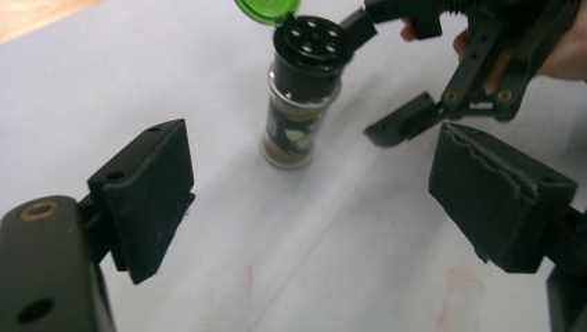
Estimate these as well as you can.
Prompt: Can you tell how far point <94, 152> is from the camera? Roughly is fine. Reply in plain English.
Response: From the lens, point <94, 152> is about 0.21 metres away.

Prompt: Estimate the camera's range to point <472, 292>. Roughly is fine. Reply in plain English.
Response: Seen from the camera, point <472, 292> lies at a depth of 0.21 metres.

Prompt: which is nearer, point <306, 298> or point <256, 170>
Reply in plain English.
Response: When point <306, 298> and point <256, 170> are compared by distance to the camera, the closer is point <306, 298>.

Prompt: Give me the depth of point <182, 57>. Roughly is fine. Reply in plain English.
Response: The depth of point <182, 57> is 0.27 metres.

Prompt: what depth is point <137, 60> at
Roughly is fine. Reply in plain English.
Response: The distance from the camera to point <137, 60> is 0.26 metres.

